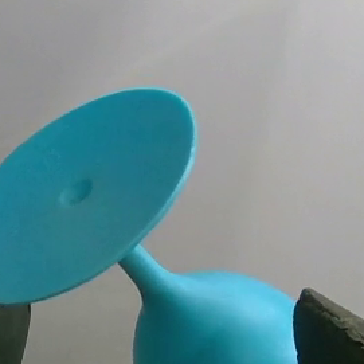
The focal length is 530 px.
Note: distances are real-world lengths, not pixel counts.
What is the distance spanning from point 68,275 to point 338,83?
0.61 metres

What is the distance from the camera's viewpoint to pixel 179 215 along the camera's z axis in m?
0.69

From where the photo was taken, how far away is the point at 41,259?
0.12 m

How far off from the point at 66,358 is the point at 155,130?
655 mm

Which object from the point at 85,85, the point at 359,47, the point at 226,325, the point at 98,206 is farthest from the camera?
the point at 85,85

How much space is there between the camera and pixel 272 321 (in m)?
0.18

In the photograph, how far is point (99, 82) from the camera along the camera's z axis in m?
0.71

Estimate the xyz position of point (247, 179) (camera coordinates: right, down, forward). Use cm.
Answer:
(8.3, -0.2, 67.7)

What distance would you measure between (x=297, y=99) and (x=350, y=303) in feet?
0.86

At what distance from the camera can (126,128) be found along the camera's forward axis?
138 millimetres

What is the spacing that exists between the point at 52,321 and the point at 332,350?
65.9 centimetres

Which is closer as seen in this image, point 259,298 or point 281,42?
point 259,298

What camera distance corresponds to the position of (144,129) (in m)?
0.13

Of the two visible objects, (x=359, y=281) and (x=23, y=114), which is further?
(x=23, y=114)

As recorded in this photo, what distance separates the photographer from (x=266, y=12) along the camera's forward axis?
0.68 m

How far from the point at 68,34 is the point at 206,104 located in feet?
0.69

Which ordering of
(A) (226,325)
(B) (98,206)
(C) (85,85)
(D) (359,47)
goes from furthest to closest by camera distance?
(C) (85,85) > (D) (359,47) > (A) (226,325) > (B) (98,206)

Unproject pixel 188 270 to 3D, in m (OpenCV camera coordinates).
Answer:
(0.008, 0.117, 0.688)

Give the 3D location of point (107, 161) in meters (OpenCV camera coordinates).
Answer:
(-0.019, -0.005, 0.133)

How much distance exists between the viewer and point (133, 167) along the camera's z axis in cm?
12.6

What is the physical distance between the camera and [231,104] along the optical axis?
0.68 metres

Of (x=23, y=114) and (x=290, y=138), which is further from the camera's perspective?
(x=23, y=114)

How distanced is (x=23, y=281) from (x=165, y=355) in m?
0.07
